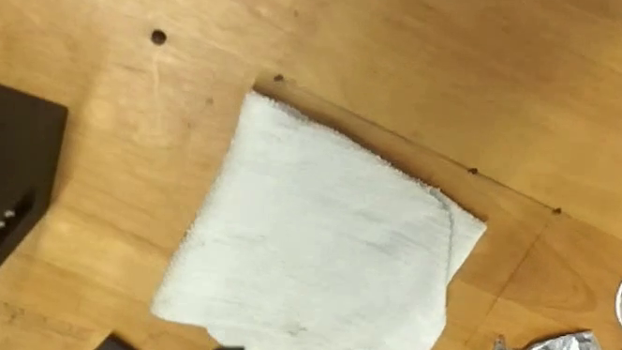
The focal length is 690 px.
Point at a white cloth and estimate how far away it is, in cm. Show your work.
Pixel: (326, 246)
Edges: (202, 207), (444, 318)
Span in pixels = √((444 − 202)² + (318 − 207)²) = 266 px
True span ≈ 18.3 cm
Depth = focal length × true span ÷ span in pixels = 690 × 18.3 ÷ 266 = 47.5 cm
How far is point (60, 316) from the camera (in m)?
0.515
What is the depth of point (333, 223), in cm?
46.1
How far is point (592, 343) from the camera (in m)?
0.520
